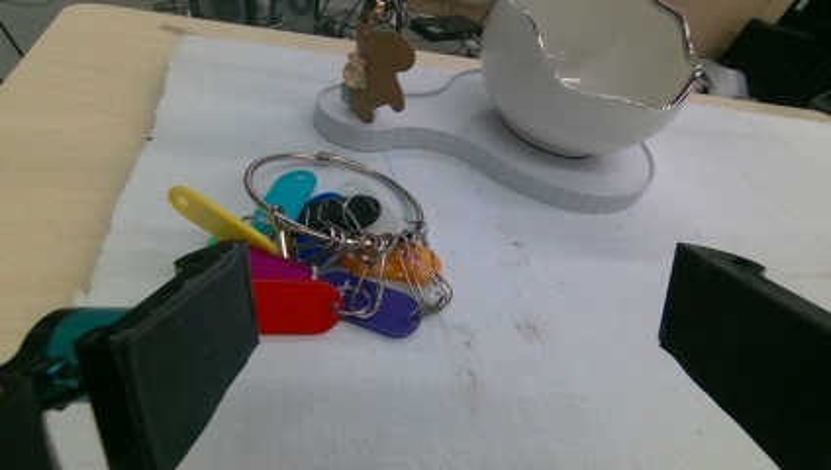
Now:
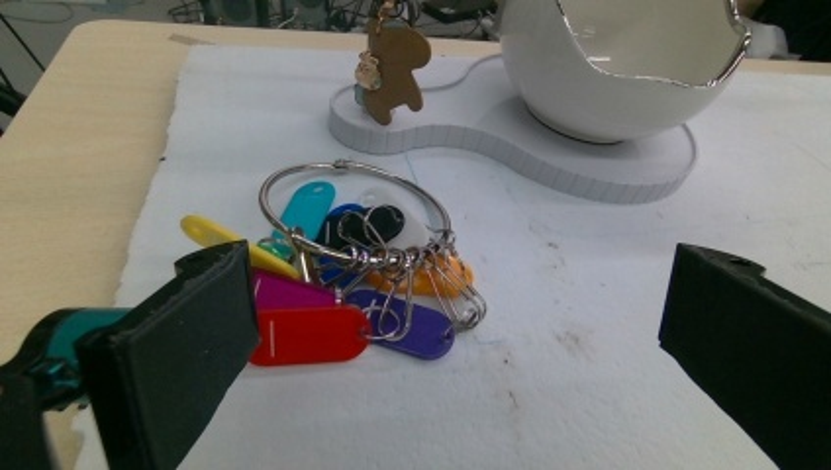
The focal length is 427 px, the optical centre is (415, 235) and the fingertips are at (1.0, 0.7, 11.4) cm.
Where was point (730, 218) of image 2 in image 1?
[680, 233]
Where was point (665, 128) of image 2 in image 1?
[626, 145]
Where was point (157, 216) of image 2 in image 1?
[142, 190]
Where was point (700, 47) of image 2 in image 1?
[659, 76]
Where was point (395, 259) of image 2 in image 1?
[370, 242]
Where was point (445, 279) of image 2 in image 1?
[416, 265]
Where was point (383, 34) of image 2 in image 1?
[371, 37]
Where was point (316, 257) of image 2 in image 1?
[295, 237]
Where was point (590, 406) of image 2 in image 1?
[543, 388]
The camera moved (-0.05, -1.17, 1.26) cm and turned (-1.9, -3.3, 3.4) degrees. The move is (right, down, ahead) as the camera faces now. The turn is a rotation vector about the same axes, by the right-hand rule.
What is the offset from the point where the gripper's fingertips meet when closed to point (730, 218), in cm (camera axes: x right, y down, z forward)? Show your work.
Same point in image 1: (680, 233)
Lens distortion: small
Corrected for the turn = (680, 233) rotated by (1.9, 3.3, -3.4) degrees = (715, 201)
Parallax in y = 201 - 218 = -17 px
Pixels from centre = 201 - 235 = -34 px
Depth = (focal length * move down - pixels from centre * move ahead) / parallax = (427 * (-1.17) - (-34) * 1.26) / (-17) = (-499.59 - (-42.84)) / (-17) = -456.75 / (-17) = 26.9 cm
Right of the camera ≈ 20.0 cm
Down from the camera ≈ -1.1 cm
Offset = (right, down, depth) - fingertips = (20.0, -1.1, 26.9) - (1.0, 0.7, 11.4) = (19.0, -1.8, 15.5) cm
Between the fingers? no
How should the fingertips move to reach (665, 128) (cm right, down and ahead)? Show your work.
Same point in image 1: (626, 145)
Lens distortion: small
Corrected for the turn = (626, 145) rotated by (1.9, 3.3, -3.4) degrees = (653, 113)
Parallax in y = 113 - 128 = -15 px
Pixels from centre = 113 - 235 = -122 px
Depth = (focal length * move down - pixels from centre * move ahead) / parallax = (427 * (-1.17) - (-122) * 1.26) / (-15) = (-499.59 - (-153.72)) / (-15) = -345.87 / (-15) = 23.1 cm
Right of the camera = (x - centre x) * depth / focal length = (665 - 415) * 23.1 / 427 = 13.5 cm
Down from the camera = (y - centre y) * depth / focal length = (128 - 235) * 23.1 / 427 = -5.8 cm
Offset = (right, down, depth) - fingertips = (13.5, -5.8, 23.1) - (1.0, 0.7, 11.4) = (12.5, -6.5, 11.7) cm
Between the fingers? no
